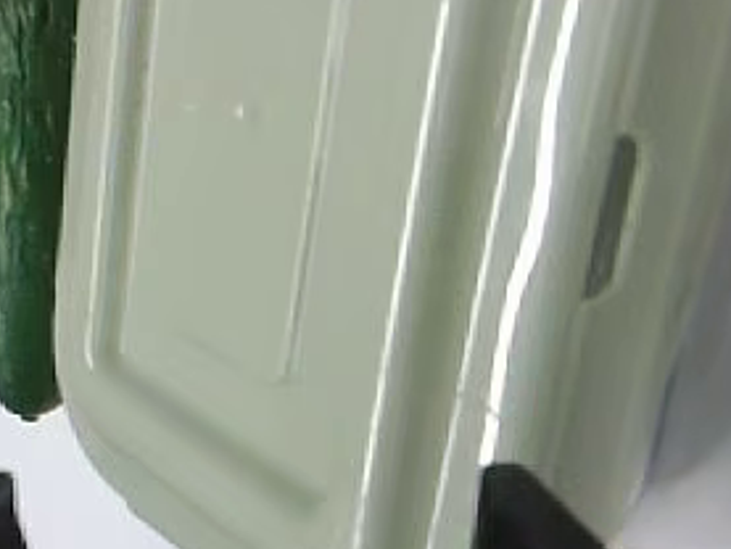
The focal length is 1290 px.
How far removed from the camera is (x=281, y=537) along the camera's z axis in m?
0.174

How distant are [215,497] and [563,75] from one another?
0.081 metres

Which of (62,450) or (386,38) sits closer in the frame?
(386,38)

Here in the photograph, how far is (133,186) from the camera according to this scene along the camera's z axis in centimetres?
19.6

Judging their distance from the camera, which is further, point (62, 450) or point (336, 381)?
point (62, 450)

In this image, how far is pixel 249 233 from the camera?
175mm

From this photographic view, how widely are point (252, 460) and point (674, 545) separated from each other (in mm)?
68

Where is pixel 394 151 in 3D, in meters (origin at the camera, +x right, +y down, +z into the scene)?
(0.003, -0.014, 0.153)

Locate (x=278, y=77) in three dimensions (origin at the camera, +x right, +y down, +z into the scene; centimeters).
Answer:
(-1.1, -2.6, 16.8)

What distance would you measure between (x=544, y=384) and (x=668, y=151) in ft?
0.097

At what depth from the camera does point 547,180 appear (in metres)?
0.143

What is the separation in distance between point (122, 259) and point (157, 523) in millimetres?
42

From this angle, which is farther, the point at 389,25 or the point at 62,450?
the point at 62,450

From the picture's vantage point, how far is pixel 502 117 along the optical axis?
0.144 metres

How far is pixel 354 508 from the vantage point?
6.40 inches

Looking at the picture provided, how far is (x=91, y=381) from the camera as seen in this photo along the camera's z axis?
206mm

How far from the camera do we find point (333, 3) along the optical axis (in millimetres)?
159
